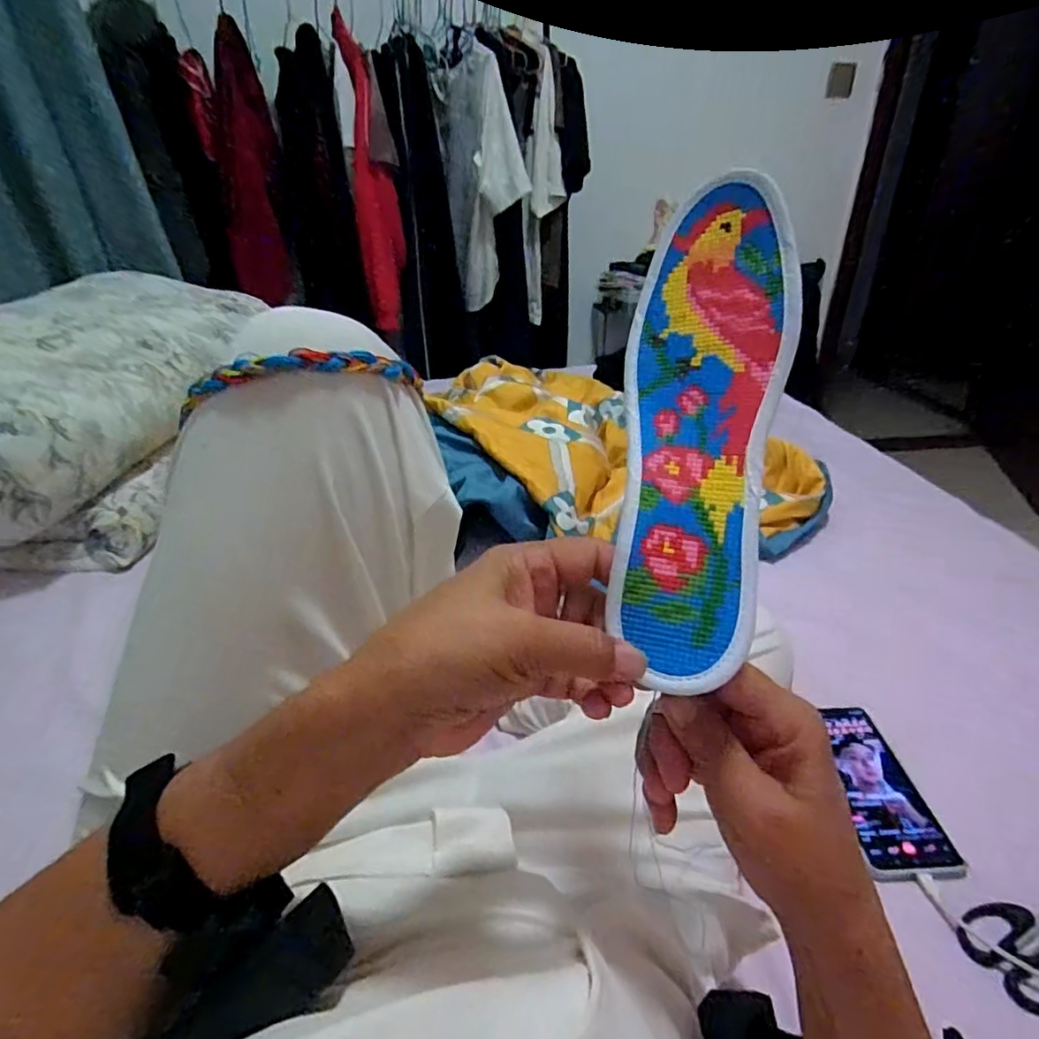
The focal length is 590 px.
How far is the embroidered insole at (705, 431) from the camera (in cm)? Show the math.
Edges: (738, 169), (659, 693)
Actual size ≈ 24.1 cm
Size in pixels = √((738 − 659)² + (693 − 169)²) = 530 px
Depth = focal length × actual size ÷ size in pixels = 590 × 24.1 ÷ 530 = 26.8 cm
